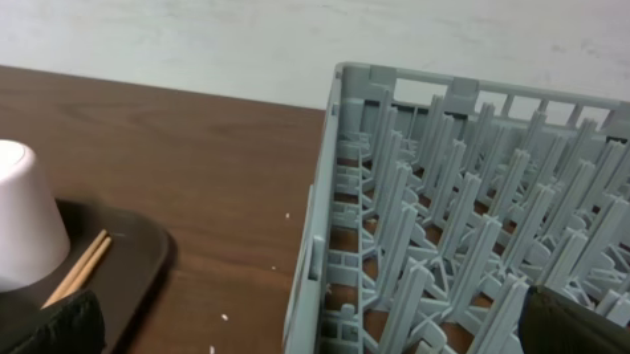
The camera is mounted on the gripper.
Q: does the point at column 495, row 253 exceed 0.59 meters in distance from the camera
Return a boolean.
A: False
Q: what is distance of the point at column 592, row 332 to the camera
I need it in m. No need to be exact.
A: Approximately 0.08 meters.
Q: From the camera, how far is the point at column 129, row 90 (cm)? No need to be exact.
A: Approximately 59 centimeters.
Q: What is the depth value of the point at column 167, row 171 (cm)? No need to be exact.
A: Approximately 44 centimeters.
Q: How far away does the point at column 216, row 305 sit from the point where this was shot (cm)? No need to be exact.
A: Approximately 30 centimeters.
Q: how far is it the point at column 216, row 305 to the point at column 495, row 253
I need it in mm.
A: Approximately 228 millimeters.
